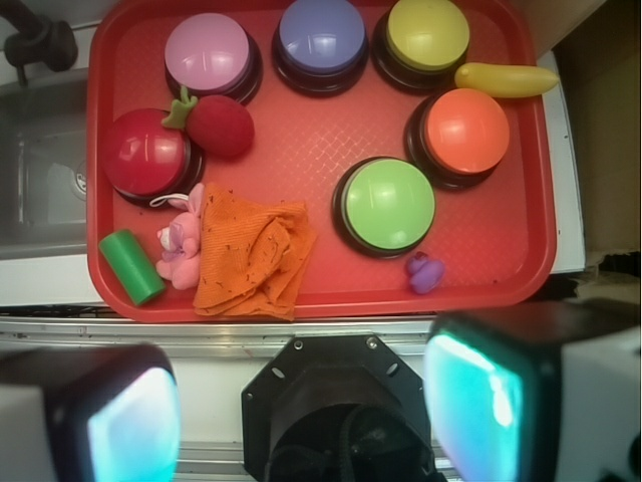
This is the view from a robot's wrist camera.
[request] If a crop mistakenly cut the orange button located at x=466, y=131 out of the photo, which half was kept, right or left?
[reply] left
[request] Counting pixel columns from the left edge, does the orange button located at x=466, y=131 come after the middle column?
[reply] yes
